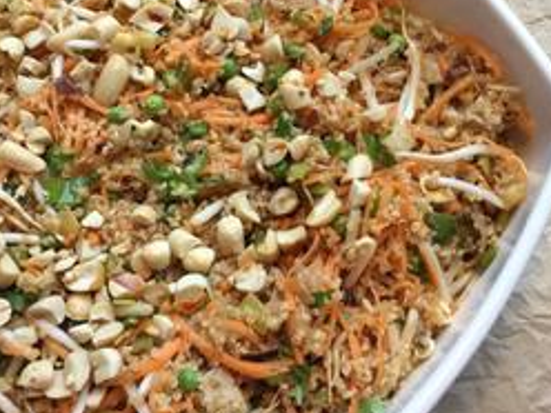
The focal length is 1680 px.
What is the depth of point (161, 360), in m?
0.46
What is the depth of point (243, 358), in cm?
46.5
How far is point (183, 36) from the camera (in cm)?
50.0
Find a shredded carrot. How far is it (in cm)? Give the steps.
Pixel: (232, 358)
Opposite edges: (178, 329), (281, 374)
Apparent size = √((281 − 178)² + (374 − 329)²) = 112 px
Real size ≈ 3.1 cm
Depth = focal length × real size / apparent size = 1680 × 3.1 / 112 = 46.5 cm
